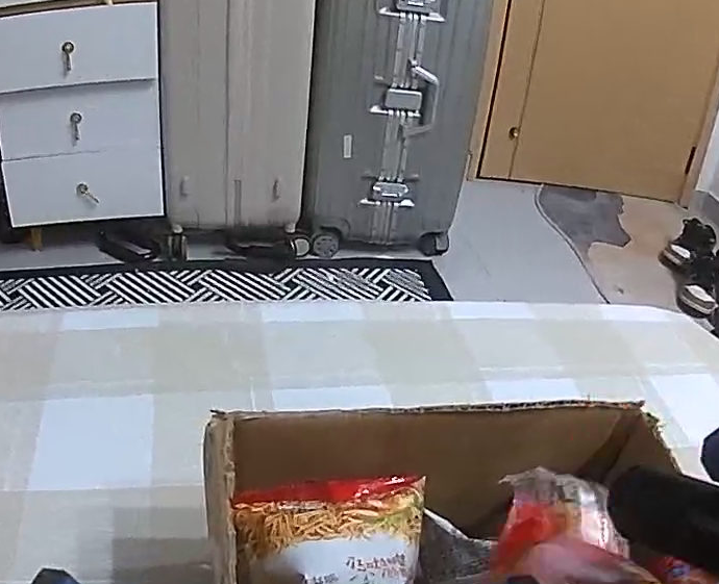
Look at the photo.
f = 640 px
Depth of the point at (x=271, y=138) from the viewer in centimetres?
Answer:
136 cm
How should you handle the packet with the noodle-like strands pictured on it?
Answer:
Grip it gently by its top edge so the contents don't get crushed.
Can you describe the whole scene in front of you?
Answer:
I'm looking over a surface with a checked covering, where an open container holds some packaged items. Beyond it, two upright suitcases stand beside a set of drawers, with a patterned mat on the floor in front of them. There is a door at the upper right and some shoes near the right edge.
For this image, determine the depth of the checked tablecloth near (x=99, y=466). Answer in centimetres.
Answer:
30 cm
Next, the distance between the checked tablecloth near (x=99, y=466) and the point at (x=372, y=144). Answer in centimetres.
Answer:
118 cm
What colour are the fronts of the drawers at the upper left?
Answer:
White
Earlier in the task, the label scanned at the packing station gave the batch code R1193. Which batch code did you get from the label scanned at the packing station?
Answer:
The batch code was R1193.
